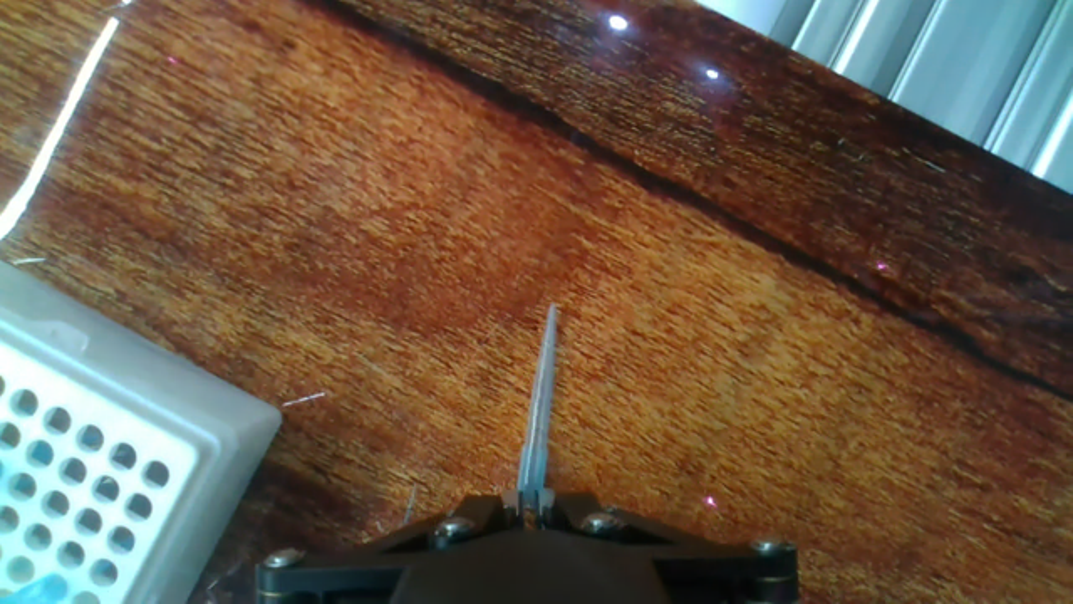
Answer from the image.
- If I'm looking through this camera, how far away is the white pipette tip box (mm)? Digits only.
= 219
